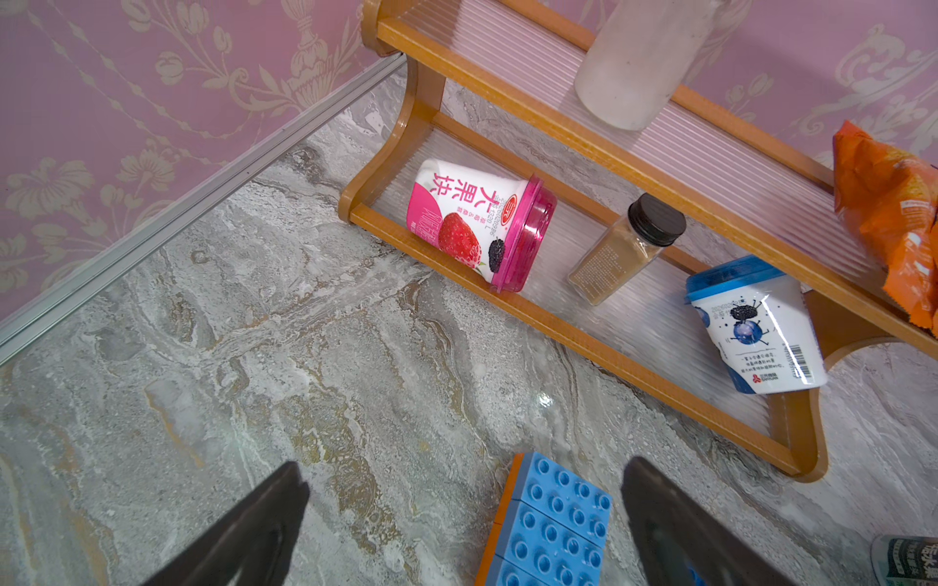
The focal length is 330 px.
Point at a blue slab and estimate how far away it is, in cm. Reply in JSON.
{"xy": [552, 489], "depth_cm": 22.6}
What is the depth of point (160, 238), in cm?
27.3
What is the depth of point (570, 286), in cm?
35.7
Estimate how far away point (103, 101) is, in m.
0.248
